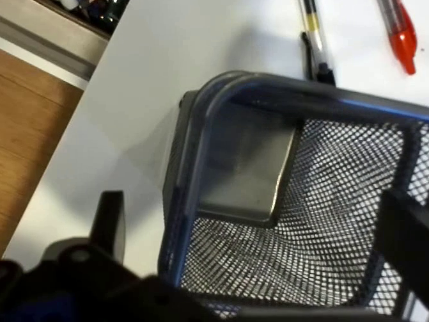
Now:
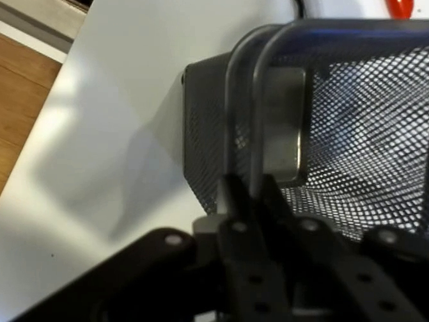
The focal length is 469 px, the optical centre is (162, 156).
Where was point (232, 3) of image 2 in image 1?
[242, 43]
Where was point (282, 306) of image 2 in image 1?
on the gripper
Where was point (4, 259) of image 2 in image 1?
hidden
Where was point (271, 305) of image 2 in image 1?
on the gripper
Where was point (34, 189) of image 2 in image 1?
[49, 219]
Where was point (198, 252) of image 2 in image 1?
on the gripper
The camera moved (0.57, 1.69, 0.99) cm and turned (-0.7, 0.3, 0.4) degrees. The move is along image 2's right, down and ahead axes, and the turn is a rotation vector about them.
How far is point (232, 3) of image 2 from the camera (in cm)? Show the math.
In image 1: (242, 43)
Lens distortion: small
Without the rotation = (242, 43) rotated by (0.7, -0.3, -0.4) degrees = (239, 36)
Disparity in y = 36 - 3 = 33 px
Pixels from centre = 36 - 156 = -120 px
Depth = (focal length × move down - pixels from centre × move ahead) / disparity = (469 × 1.69 - (-120) × 0.99) / 33 = (792.61 - (-118.8)) / 33 = 911.41 / 33 = 27.6 cm
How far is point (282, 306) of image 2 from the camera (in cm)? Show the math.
In image 1: it moves with the camera, so can't triangulate
Depth by eye ≈ 9.0 cm
